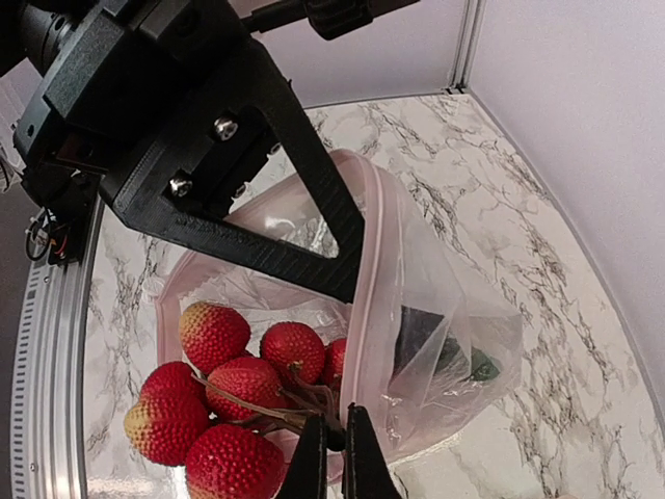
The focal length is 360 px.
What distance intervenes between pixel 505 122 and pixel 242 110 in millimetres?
651

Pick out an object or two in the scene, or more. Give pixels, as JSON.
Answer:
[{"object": "eggplant", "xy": [416, 333]}]

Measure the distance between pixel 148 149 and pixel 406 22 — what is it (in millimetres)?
669

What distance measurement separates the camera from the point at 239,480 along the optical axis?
0.106 metres

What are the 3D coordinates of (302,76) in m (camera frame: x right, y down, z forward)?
(-0.041, -0.327, 0.637)

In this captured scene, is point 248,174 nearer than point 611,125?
Yes

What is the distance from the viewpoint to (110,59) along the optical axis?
66 mm

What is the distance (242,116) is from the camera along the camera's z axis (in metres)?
0.095

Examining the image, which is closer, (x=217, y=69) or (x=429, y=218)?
(x=217, y=69)

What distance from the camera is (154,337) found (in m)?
0.387

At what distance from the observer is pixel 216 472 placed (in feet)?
0.351

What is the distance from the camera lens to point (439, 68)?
67.5cm

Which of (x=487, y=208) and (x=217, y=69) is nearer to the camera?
(x=217, y=69)

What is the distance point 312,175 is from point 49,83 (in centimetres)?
7.7

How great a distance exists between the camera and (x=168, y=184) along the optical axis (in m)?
0.095

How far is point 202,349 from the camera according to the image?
6.23 inches

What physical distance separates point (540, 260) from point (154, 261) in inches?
20.69

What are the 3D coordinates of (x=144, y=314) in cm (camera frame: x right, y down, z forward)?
(-22.3, 8.4, 40.3)
